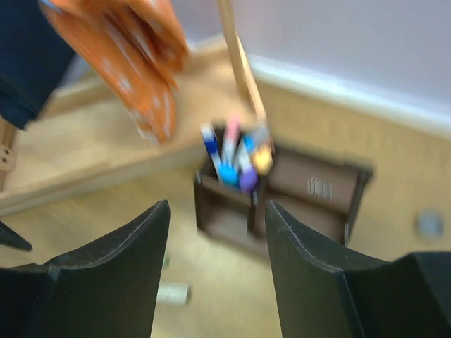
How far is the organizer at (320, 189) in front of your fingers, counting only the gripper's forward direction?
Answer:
~100 mm
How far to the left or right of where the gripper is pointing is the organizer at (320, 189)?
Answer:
right 110 mm
